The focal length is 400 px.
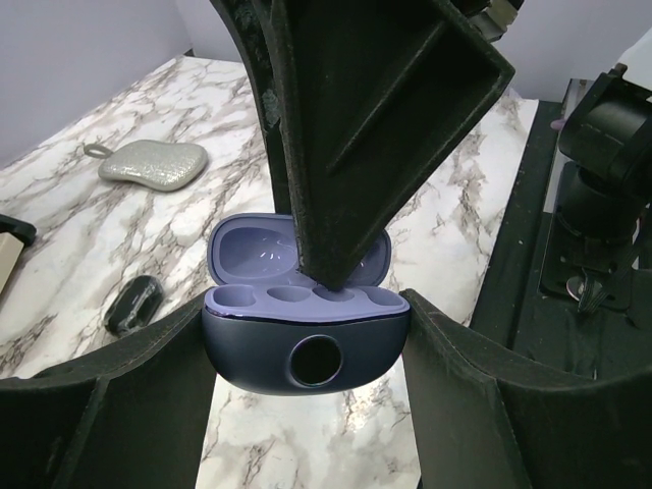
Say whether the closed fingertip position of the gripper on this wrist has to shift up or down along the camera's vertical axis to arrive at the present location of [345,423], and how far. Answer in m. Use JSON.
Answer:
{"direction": "down", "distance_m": 0.113}

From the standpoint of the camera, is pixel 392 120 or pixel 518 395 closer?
pixel 518 395

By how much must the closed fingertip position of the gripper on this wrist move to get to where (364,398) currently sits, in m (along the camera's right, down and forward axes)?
(0.034, 0.099, 0.164)

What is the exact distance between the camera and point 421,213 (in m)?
0.444

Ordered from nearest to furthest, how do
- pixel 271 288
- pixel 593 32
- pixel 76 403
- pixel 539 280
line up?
pixel 76 403 < pixel 271 288 < pixel 539 280 < pixel 593 32

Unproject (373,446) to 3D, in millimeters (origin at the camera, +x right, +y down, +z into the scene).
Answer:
(32, 144, 289)

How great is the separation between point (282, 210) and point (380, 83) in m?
0.061

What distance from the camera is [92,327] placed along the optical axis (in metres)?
0.386

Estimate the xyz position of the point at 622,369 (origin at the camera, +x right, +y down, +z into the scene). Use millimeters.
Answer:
(227, 93, 304)

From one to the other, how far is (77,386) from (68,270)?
0.454 m

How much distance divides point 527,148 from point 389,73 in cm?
46.6

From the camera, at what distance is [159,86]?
73.9 cm

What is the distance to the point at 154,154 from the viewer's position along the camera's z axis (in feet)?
1.805

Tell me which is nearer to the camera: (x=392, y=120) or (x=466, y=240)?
(x=392, y=120)

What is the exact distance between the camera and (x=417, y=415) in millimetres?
118

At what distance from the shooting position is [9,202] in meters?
0.542

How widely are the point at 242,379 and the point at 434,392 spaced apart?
51 mm

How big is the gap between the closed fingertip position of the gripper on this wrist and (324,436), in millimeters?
192

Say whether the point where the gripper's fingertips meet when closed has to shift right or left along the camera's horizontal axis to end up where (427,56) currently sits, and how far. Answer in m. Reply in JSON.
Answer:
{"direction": "right", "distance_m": 0.033}

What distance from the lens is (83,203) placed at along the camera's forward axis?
0.523m

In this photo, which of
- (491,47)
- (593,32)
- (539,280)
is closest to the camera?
(491,47)

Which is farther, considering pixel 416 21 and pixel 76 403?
pixel 416 21

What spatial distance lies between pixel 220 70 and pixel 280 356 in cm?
77.1

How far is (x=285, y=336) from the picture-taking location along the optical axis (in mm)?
107

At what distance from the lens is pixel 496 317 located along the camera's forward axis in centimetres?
35.0

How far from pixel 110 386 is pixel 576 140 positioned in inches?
14.53

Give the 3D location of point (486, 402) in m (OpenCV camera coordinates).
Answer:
(0.026, 0.026, 0.066)
